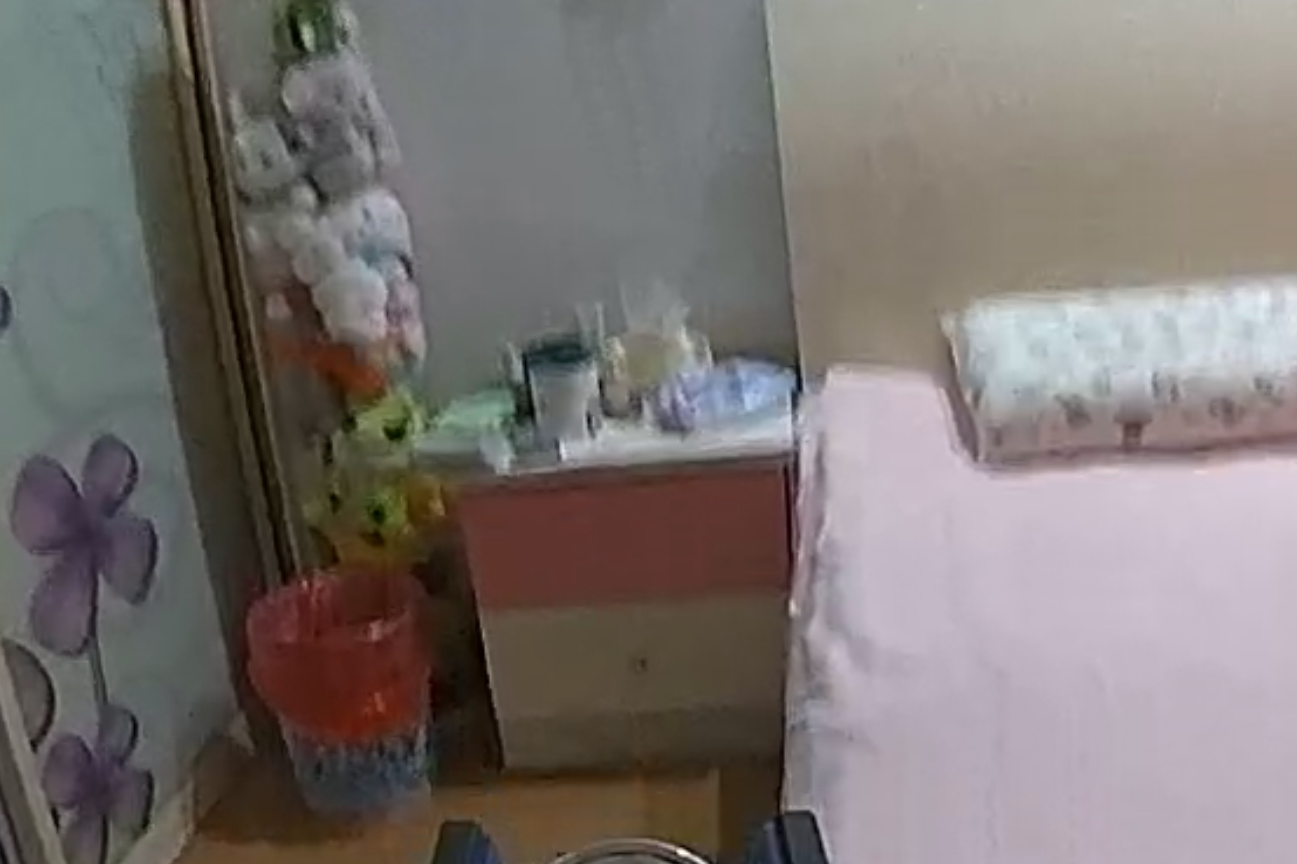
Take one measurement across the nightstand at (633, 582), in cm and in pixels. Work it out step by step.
Real span ≈ 46.5 cm
Edges: (620, 429), (649, 763)
Apparent span = √((649 − 620)² + (763 − 429)²) = 335 px
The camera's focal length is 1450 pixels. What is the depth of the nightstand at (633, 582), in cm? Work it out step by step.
Depth = focal length × real span / apparent span = 1450 × 46.5 / 335 = 201.3 cm
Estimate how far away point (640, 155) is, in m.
2.100
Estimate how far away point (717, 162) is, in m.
2.086
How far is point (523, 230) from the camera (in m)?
2.153
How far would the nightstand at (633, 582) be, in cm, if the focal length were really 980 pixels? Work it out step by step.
Depth = focal length × real span / apparent span = 980 × 46.5 / 335 = 136.0 cm
